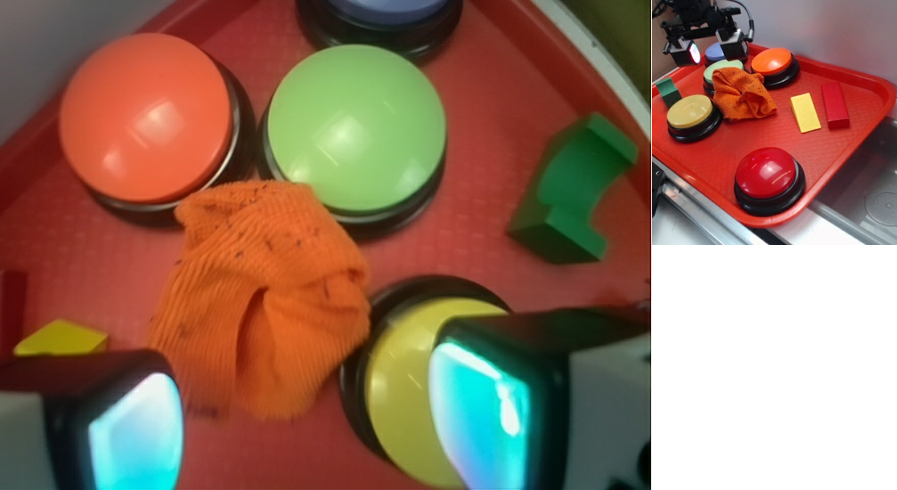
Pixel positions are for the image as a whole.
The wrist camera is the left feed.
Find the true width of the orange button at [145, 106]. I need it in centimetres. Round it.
8
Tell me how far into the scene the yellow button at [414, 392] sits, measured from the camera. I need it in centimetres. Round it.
12
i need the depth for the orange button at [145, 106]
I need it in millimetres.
128
